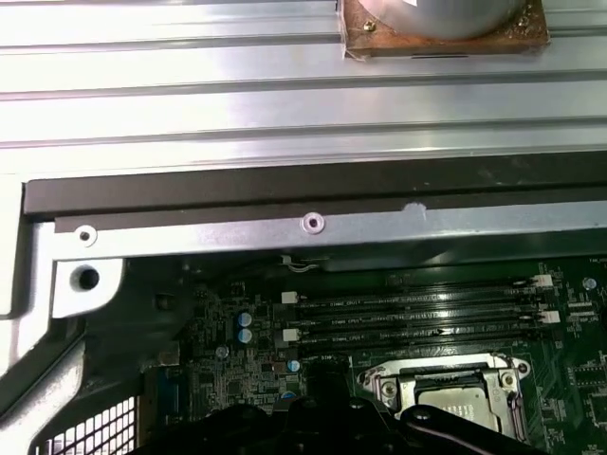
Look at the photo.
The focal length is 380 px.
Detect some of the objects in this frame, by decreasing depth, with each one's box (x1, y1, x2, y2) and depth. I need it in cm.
1. green motherboard: [157, 258, 607, 455], 22.3 cm
2. silver CPU socket: [359, 354, 531, 442], 21.5 cm

